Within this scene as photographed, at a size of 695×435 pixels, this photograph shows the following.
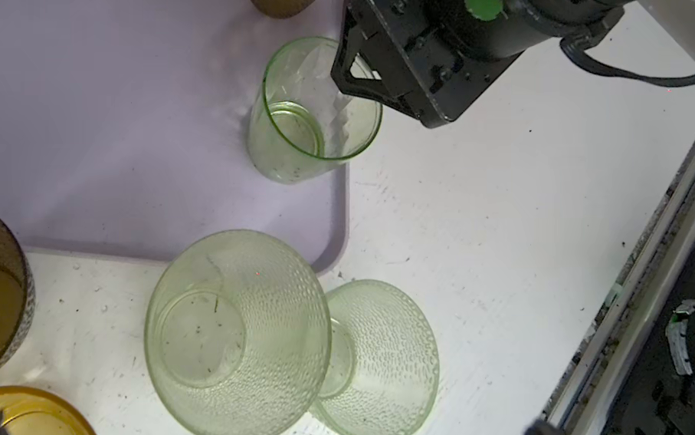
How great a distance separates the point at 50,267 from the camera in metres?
0.288

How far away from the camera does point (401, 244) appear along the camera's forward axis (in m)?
0.388

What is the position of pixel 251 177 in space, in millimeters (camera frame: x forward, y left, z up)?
(348, 67, 27)

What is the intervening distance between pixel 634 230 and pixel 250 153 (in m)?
0.333

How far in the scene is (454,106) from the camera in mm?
218

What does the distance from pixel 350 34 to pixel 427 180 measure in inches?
7.14

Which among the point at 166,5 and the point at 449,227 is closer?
the point at 166,5

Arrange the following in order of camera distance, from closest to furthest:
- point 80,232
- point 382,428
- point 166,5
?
point 382,428
point 80,232
point 166,5

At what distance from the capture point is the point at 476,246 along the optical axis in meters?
0.412

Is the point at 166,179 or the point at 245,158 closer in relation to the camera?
the point at 166,179

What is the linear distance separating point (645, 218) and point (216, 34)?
0.386 m

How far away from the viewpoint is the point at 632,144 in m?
0.502

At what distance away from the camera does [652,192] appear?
498mm

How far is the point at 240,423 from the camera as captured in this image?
0.209 meters

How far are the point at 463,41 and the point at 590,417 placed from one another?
12.03 inches

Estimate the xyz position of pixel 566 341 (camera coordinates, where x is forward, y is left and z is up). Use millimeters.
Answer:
(426, -156, -81)

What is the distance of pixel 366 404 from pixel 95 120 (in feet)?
0.744

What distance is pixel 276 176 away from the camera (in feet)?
1.112

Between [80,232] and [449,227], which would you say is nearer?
[80,232]

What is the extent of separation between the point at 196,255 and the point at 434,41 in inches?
5.11

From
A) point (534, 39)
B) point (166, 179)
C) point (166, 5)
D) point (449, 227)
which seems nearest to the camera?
point (534, 39)

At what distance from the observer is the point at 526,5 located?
0.186 m

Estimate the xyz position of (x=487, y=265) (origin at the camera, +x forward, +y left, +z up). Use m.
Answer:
(0.413, -0.099, -0.030)
